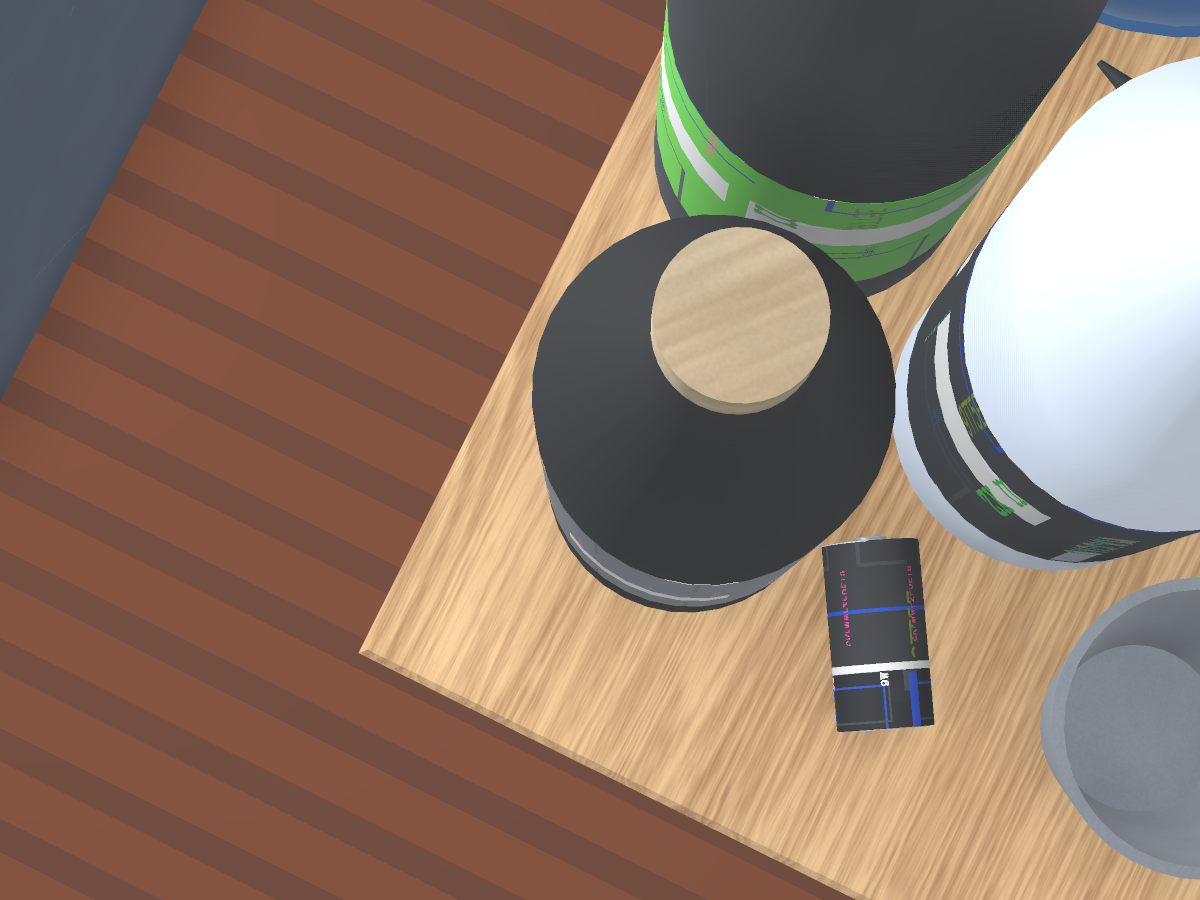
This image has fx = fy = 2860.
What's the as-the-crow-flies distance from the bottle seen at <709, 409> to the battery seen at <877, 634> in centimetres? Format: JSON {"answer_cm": 26.6}
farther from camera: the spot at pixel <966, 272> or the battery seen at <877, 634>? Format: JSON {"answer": "battery seen at <877, 634>"}
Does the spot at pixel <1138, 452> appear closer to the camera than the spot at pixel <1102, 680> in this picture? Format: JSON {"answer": true}
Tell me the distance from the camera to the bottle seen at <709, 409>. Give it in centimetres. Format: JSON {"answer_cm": 49.7}
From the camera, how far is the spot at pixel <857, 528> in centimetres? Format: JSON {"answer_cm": 78.0}
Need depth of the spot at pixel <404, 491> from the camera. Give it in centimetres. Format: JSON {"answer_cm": 145.7}
